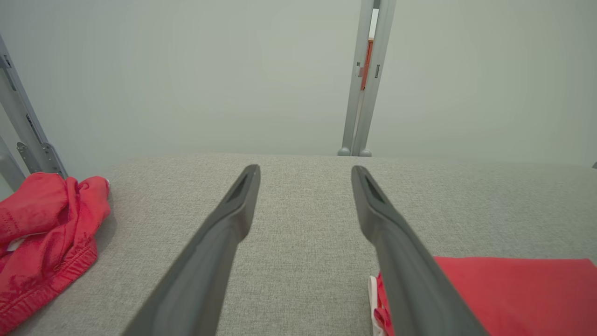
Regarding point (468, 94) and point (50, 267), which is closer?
point (50, 267)

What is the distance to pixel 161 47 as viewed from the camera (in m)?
0.595

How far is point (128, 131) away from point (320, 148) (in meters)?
0.612

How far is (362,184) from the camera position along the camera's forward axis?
9.2 cm

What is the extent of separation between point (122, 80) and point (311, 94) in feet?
1.779

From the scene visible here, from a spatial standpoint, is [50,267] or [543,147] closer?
[50,267]

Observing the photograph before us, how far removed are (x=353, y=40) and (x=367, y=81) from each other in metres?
0.113

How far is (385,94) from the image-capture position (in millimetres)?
651

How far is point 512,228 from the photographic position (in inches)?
10.46

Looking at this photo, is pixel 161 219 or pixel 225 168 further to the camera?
pixel 225 168

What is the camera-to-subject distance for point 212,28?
1.889ft

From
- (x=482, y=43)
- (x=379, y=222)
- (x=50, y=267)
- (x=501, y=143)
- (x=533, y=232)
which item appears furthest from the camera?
(x=501, y=143)

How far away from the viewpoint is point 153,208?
0.281 metres

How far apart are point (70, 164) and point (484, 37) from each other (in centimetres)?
133.8

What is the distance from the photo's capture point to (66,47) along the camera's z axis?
586 millimetres

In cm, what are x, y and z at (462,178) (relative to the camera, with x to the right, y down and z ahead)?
(27.0, 3.1, 36.9)

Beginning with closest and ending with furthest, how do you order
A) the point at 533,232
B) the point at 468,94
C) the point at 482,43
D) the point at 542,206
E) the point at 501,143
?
the point at 533,232
the point at 542,206
the point at 482,43
the point at 468,94
the point at 501,143

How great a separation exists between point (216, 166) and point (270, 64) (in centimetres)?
36.9

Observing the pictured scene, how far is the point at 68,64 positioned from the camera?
1.990 feet

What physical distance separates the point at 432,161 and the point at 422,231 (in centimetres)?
22.5

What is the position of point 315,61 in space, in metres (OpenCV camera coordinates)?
(0.049, -0.268, 0.615)

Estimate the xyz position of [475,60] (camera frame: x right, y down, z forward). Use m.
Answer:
(0.480, -0.271, 0.602)

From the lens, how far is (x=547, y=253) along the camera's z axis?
9.25 inches
